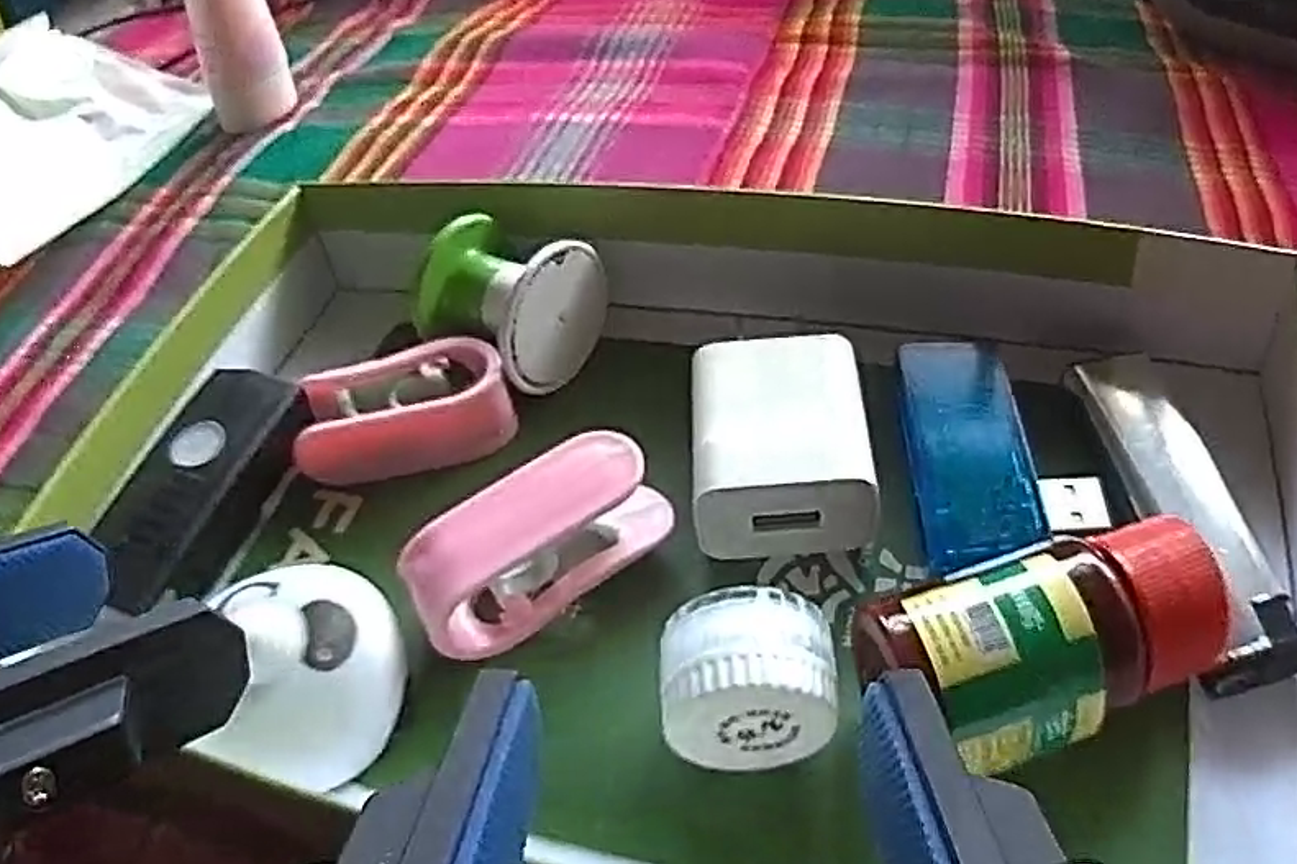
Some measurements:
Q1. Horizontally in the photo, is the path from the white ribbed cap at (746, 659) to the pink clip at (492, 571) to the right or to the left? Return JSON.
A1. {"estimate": "left"}

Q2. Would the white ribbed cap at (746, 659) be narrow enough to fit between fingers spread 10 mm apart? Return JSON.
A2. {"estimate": false}

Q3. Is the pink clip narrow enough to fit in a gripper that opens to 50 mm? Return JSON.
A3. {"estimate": true}

